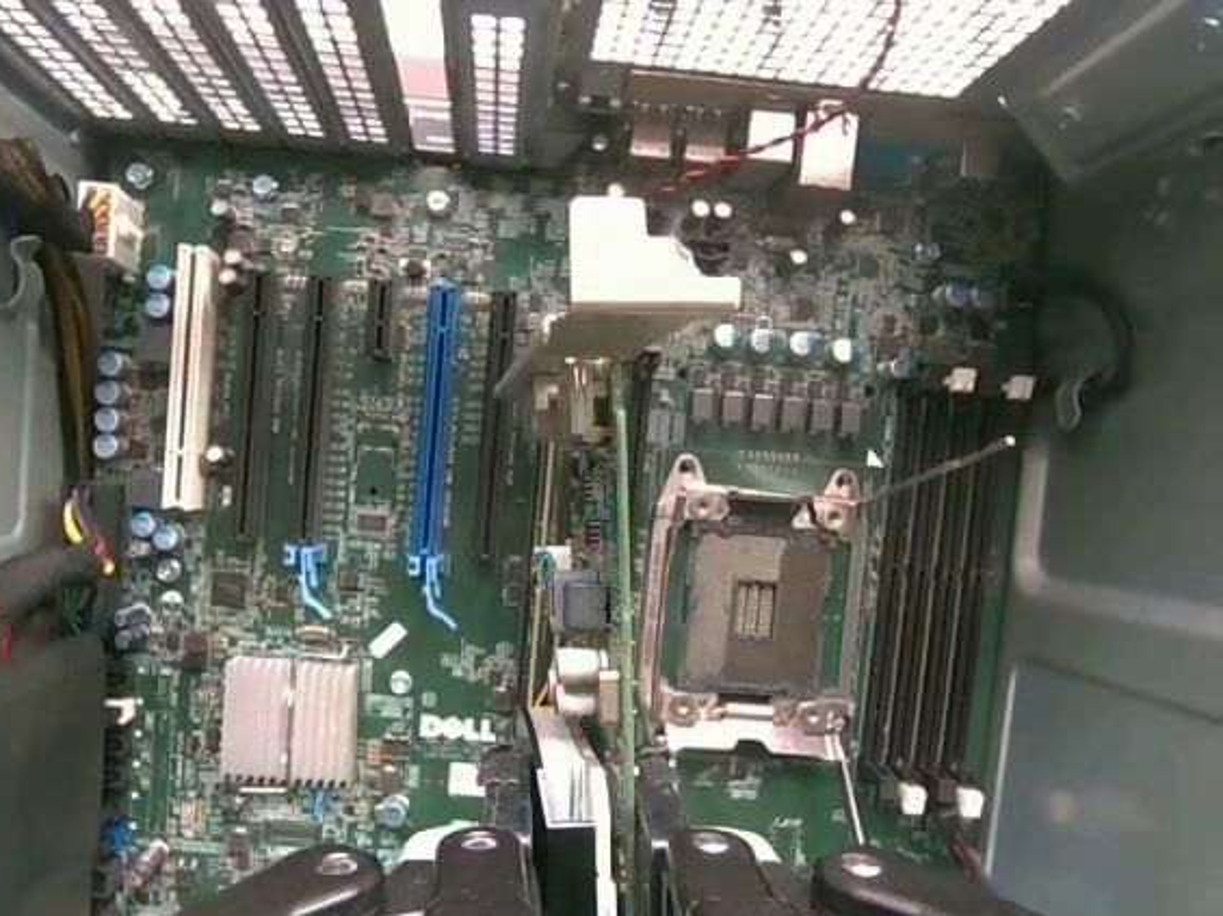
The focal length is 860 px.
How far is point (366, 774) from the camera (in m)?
0.30
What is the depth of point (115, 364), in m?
0.28
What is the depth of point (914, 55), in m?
0.23
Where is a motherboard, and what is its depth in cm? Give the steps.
Position in the image: (369, 553)
Edges: (131, 540), (891, 535)
Size in the image = sqrt((891 - 131)**2 + (540 - 535)**2) = 760 px
Real size ~ 26.2 cm
Depth = focal length * real size / size in the image = 860 * 26.2 / 760 = 29.6 cm
